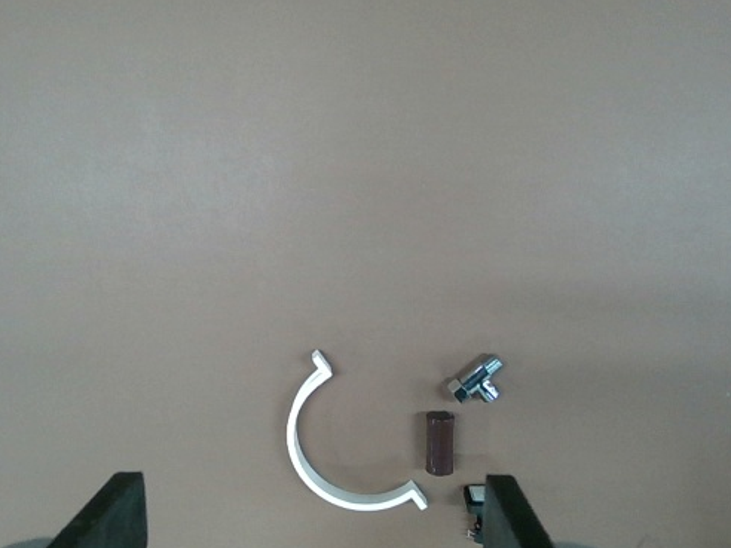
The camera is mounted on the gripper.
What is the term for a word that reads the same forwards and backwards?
Such a word is called a palindrome.
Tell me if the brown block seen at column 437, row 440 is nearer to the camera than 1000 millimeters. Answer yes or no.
Yes
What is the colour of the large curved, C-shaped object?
The curved, C-shaped object is white.
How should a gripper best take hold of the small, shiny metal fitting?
The gripper should close firmly on opposite sides of its main body, as its polished surface may be slippery.
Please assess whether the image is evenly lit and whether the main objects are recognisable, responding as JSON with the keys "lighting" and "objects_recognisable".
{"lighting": "fairly even and soft", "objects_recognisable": true}
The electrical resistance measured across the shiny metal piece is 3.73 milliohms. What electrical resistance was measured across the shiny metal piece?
3.73 milliohms.
